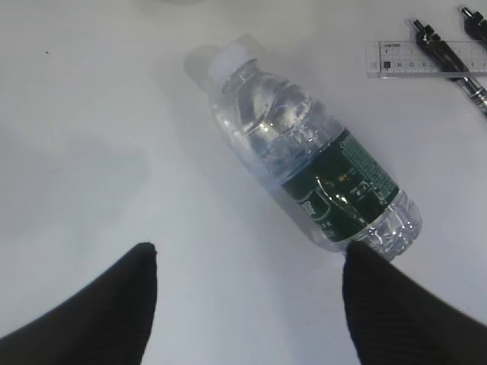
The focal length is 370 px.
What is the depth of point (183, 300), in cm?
27.9
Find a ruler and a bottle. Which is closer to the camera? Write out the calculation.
Ruler: at (391, 60), depth ≈ 29.7 cm
Bottle: at (279, 129), depth ≈ 24.0 cm
Compare the depths: 24.0 < 29.7
Closer: bottle
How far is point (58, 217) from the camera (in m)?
0.276
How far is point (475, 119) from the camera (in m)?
0.304
